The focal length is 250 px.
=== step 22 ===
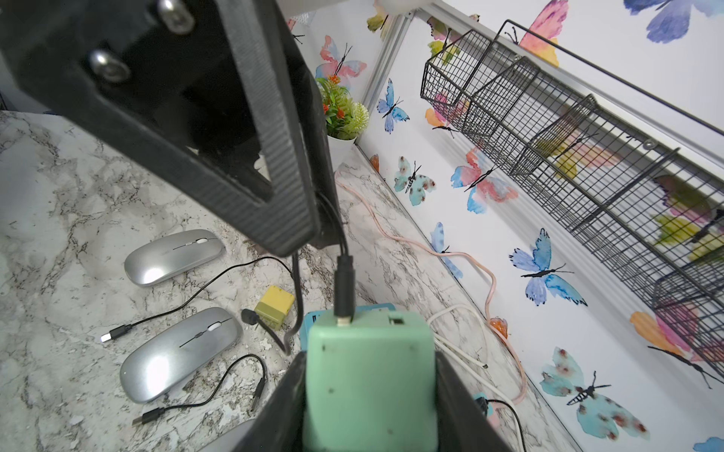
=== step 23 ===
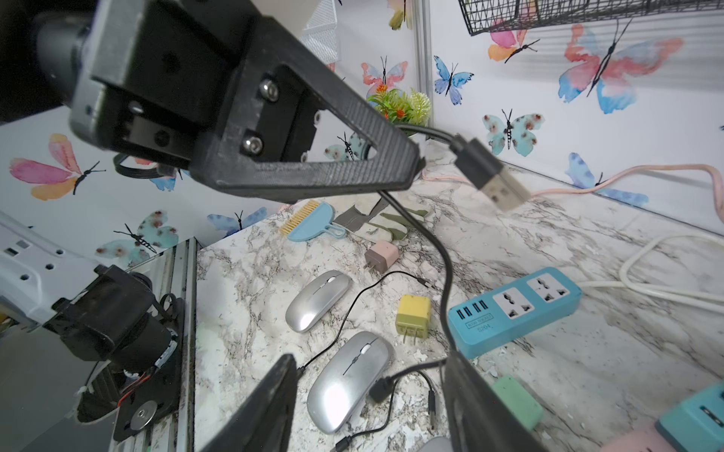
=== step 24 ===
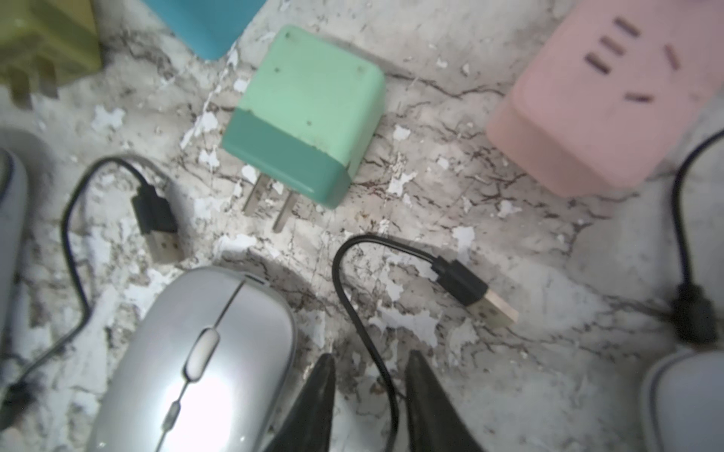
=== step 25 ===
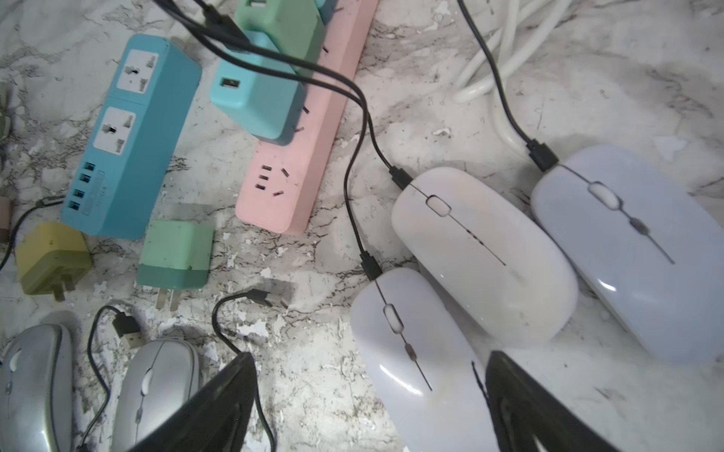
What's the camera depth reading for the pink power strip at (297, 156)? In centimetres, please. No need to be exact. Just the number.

17

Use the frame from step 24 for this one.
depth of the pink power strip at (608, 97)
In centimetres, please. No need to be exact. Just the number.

7

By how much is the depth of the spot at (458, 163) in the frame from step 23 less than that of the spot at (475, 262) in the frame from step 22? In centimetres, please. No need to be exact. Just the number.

48

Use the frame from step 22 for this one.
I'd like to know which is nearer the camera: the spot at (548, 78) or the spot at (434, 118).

spot at (548, 78)

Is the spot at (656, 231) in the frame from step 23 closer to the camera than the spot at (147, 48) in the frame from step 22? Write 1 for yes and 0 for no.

0

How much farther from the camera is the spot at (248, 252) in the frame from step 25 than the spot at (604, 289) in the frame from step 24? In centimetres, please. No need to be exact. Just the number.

10

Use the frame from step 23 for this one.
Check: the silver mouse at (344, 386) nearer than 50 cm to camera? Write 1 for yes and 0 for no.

1

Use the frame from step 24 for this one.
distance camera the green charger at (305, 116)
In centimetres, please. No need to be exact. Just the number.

8

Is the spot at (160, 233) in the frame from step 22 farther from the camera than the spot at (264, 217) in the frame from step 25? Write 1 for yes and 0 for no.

1

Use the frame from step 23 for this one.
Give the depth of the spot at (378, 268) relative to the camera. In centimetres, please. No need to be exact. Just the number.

42

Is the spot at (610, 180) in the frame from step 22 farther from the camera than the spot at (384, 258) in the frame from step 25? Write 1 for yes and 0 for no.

1

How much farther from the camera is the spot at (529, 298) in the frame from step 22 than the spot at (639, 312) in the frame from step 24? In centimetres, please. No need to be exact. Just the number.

42

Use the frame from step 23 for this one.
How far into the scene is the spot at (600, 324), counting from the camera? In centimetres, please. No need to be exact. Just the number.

30

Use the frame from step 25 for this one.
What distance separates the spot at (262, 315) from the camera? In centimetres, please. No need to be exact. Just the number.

18

